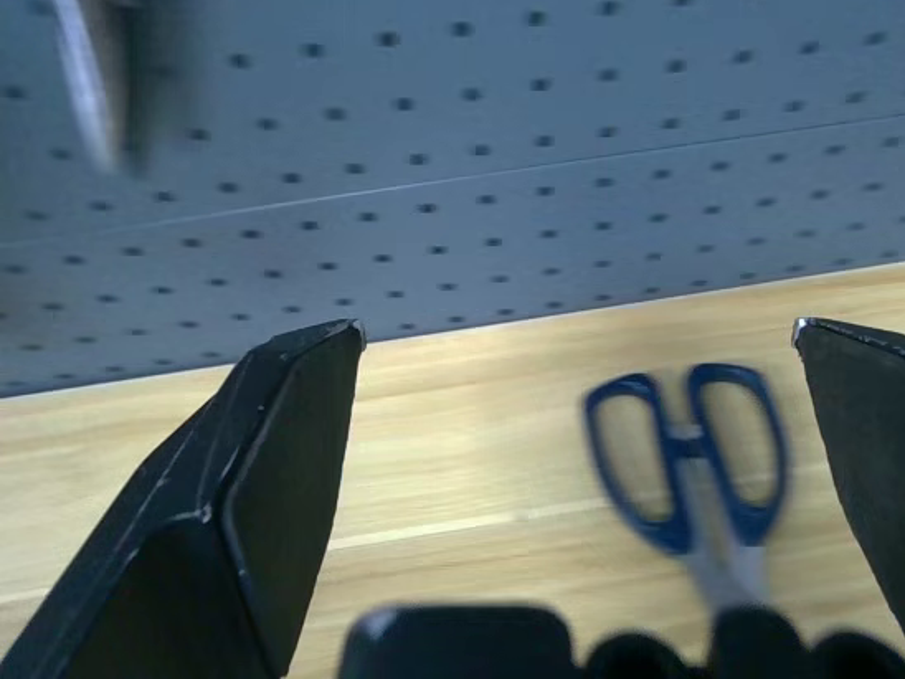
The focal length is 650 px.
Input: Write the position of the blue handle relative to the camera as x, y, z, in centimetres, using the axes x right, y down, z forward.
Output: (8.5, 8.9, 24.6)
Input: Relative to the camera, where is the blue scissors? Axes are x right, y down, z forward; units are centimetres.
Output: (7.2, 10.7, 23.1)
